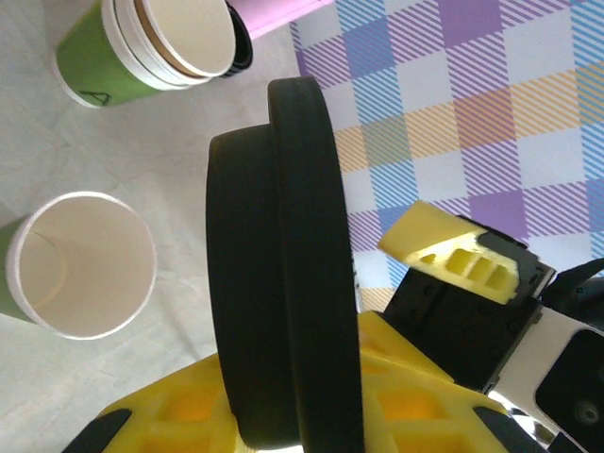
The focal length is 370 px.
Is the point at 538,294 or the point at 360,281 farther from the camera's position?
the point at 360,281

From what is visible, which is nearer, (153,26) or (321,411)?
(321,411)

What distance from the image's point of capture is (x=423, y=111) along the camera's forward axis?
0.681 metres

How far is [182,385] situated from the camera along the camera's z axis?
0.071 meters

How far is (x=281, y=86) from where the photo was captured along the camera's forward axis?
0.069 m

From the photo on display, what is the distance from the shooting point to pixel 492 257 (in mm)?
154

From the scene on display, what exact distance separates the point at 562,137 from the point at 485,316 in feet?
1.839

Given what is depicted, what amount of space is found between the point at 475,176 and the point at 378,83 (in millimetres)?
250

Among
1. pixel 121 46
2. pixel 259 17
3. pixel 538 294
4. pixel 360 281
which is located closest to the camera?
pixel 538 294

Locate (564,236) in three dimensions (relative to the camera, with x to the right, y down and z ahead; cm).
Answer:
(46.1, 1.5, 63.0)

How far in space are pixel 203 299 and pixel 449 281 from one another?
34.0 cm

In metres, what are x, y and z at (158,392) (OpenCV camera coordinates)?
(-0.026, 0.031, 0.070)

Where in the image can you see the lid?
[283, 263]

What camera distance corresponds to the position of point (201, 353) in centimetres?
42.7

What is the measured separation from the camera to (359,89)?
72.4cm

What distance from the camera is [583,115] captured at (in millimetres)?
575

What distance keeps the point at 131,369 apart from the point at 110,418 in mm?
334

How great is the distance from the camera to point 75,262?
293 millimetres
